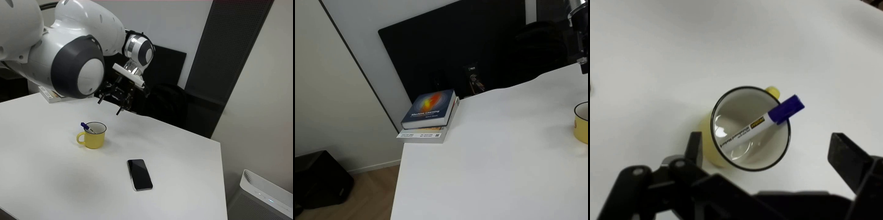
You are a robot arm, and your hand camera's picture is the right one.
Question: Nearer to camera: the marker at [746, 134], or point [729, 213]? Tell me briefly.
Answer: Out of the marker at [746, 134] and point [729, 213], closest to the camera is point [729, 213].

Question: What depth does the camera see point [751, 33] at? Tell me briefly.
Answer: Point [751, 33] lies at roughly 39.5 centimeters from the camera.

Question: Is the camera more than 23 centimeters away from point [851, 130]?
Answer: Yes

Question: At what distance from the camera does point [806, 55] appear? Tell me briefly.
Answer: The range from the camera to point [806, 55] is 43.0 centimeters.

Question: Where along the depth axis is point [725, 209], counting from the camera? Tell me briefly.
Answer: Measured from the camera, point [725, 209] is 8.0 centimeters away.

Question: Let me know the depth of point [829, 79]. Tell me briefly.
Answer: Looking through the camera, point [829, 79] is about 43.7 centimeters away.

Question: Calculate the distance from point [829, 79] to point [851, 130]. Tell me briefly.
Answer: The direct distance between point [829, 79] and point [851, 130] works out to 9.8 centimeters.

